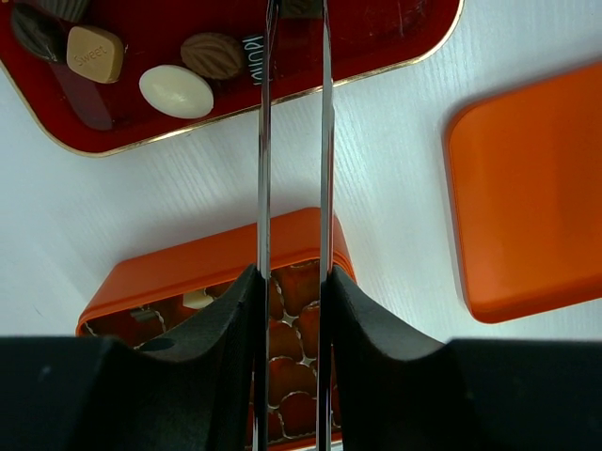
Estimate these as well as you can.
> During a right-to-left gripper sweep in the camera's view, is the tan square reached before or after the gripper's present spot?
after
> If the gripper must avoid moving toward the tan square, should it shift left or right in the camera image?
right
